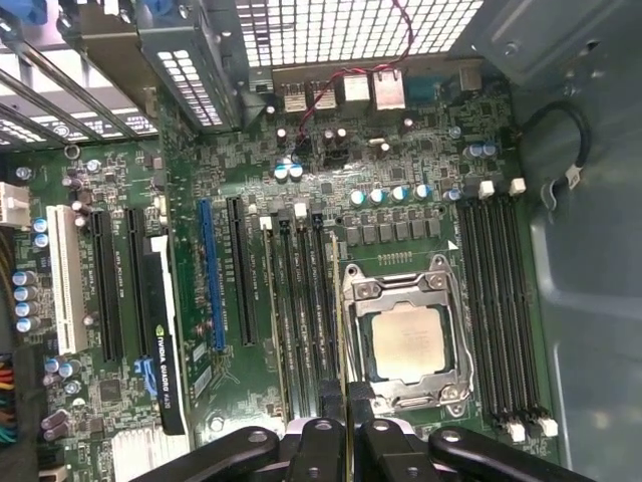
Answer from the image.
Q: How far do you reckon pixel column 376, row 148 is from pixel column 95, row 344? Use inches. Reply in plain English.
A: A straight line from pixel column 376, row 148 to pixel column 95, row 344 would be 8.3 inches long.
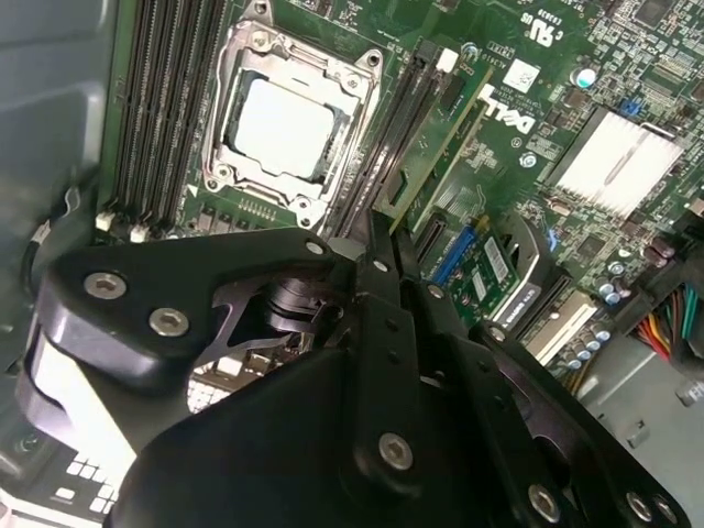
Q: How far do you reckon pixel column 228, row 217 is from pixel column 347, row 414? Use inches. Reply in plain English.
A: A straight line from pixel column 228, row 217 to pixel column 347, row 414 would be 8.0 inches long.
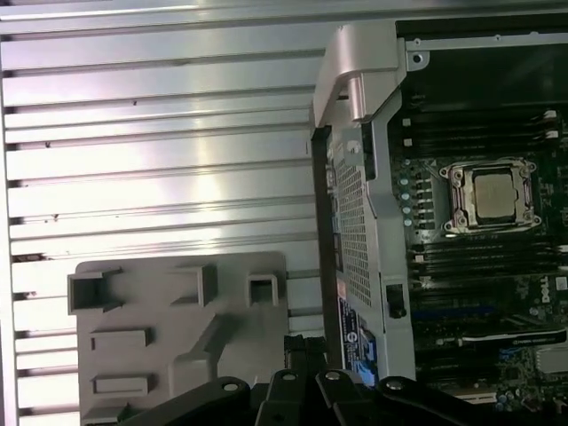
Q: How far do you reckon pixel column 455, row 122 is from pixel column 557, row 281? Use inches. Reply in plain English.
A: A straight line from pixel column 455, row 122 to pixel column 557, row 281 would be 7.7 inches long.
